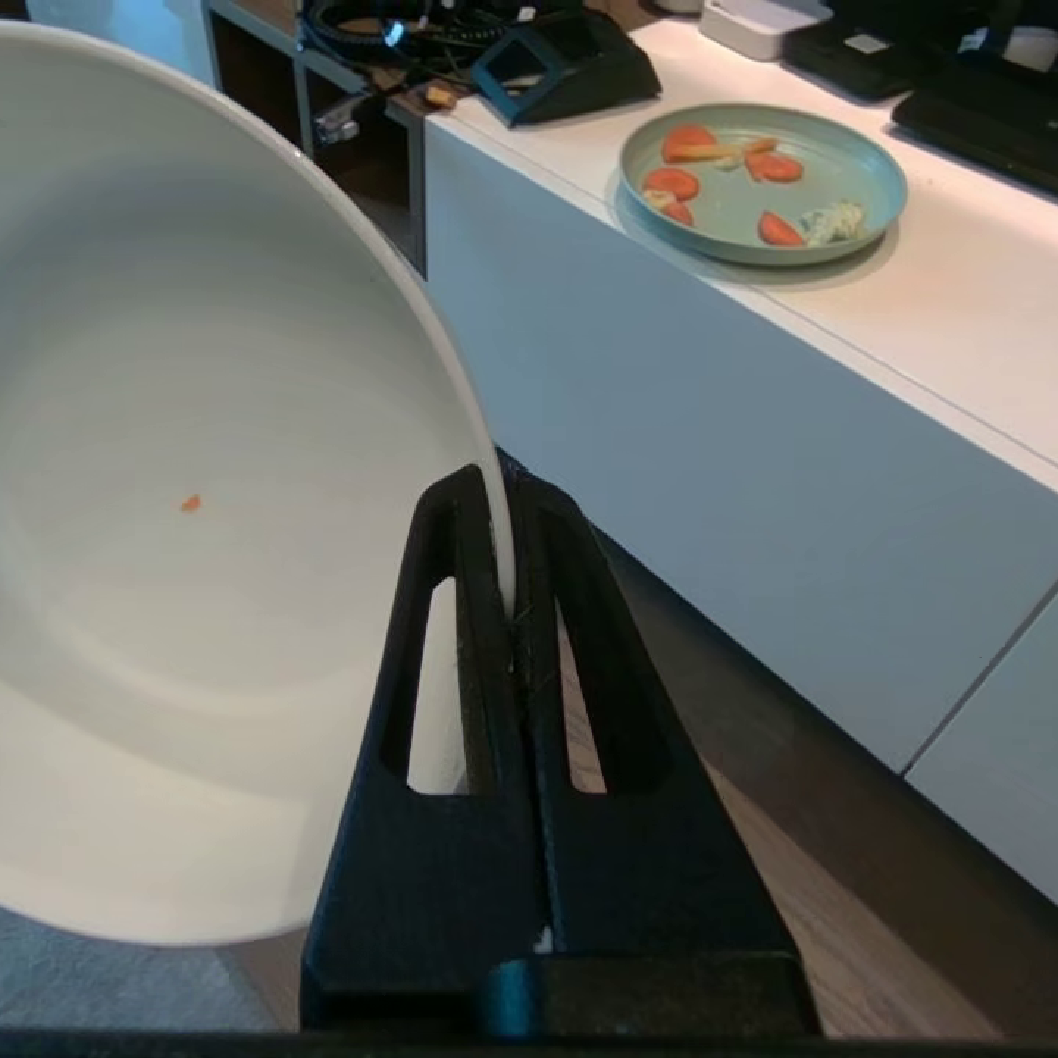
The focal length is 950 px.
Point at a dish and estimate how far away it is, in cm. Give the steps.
Location: (800, 196)
Edge pixels: (622, 175), (905, 194)
Size in pixels = √((905 - 622)² + (194 - 175)²) = 284 px
Real size ≈ 19.4 cm
Distance = focal length · real size / size in pixels = 950 · 19.4 / 284 = 64.9 cm
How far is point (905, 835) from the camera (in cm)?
80.6
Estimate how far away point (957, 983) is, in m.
0.733
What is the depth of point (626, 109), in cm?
76.4
